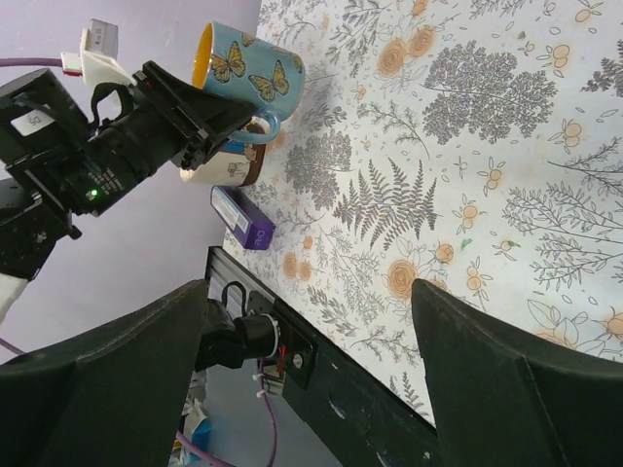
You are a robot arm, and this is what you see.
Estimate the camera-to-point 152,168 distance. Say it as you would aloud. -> thirty-seven centimetres
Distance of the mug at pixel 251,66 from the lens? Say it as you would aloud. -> forty-one centimetres
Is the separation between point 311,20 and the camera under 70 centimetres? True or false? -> true
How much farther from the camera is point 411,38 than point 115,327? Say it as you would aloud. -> thirty centimetres
